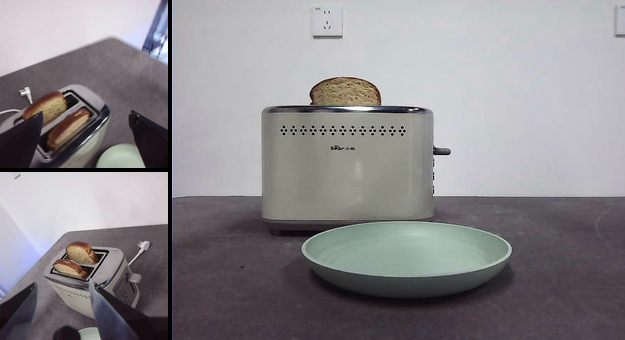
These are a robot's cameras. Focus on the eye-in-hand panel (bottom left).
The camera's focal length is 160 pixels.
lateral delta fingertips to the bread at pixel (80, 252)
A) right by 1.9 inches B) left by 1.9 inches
A)
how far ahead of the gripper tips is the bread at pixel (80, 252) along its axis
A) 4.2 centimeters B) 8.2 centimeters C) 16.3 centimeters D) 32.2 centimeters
D)
